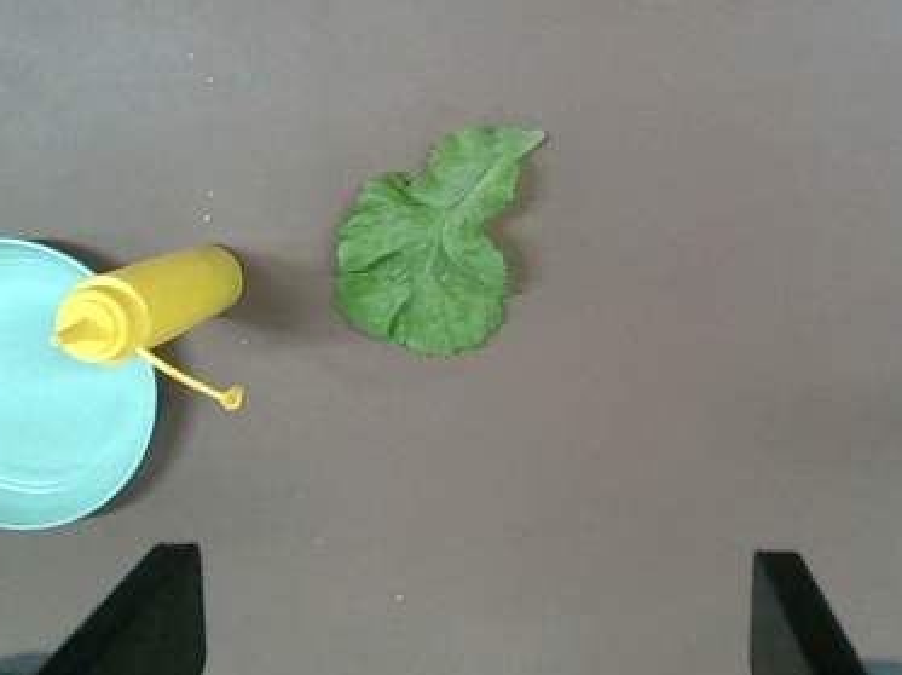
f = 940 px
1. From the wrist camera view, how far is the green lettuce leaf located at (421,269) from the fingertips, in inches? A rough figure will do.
17in
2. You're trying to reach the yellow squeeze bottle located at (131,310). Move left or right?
left
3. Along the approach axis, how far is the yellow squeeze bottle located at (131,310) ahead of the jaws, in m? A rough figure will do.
0.32m
